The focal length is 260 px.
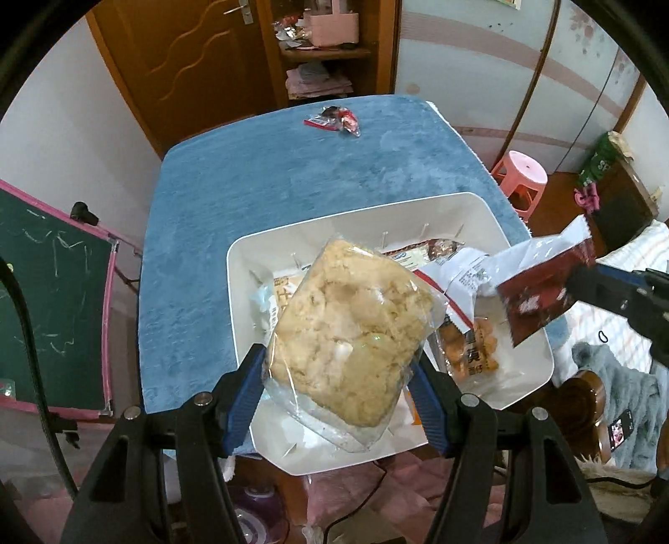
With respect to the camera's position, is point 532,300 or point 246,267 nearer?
point 532,300

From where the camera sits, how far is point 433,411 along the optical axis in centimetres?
7.5

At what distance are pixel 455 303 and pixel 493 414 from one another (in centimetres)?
19.8

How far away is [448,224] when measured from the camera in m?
0.326

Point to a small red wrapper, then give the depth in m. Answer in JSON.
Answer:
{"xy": [334, 121], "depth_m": 0.449}

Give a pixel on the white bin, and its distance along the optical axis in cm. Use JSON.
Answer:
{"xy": [480, 209], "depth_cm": 28.1}

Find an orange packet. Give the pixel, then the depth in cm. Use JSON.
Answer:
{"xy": [468, 356], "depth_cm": 25.2}

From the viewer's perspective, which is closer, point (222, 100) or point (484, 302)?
point (484, 302)

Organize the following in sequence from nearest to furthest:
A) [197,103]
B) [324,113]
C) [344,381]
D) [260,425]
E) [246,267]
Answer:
[344,381] → [260,425] → [246,267] → [324,113] → [197,103]

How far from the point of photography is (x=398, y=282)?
10.0 centimetres

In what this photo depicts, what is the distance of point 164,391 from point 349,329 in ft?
1.106

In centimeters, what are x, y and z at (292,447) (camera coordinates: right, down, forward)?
(-4.6, 18.7, 25.0)

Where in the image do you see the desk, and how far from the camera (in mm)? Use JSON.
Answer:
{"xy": [272, 188], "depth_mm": 404}

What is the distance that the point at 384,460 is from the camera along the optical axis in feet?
2.058

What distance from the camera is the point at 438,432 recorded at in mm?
68

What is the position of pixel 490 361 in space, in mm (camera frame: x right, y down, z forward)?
(182, 90, 246)

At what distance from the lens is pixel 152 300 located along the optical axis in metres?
0.339

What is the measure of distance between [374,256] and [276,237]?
20.1 centimetres

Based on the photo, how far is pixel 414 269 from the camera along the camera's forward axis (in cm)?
29.3

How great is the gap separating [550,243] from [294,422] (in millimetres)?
298

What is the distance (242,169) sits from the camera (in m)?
0.430
